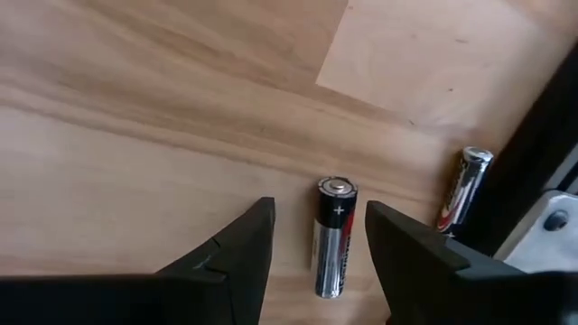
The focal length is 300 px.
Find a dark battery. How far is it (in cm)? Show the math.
Pixel: (333, 236)
Edges: (313, 235), (349, 239)
Apparent size = sqrt((349 - 313)^2 + (239 - 235)^2) = 36 px
True size: about 1.3 cm
Depth = focal length * true size / apparent size = 300 * 1.3 / 36 = 10.8 cm
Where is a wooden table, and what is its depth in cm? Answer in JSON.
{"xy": [135, 135], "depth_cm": 8.4}
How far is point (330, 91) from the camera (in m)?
0.10
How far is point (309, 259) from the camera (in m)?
0.13
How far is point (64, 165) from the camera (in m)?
0.08
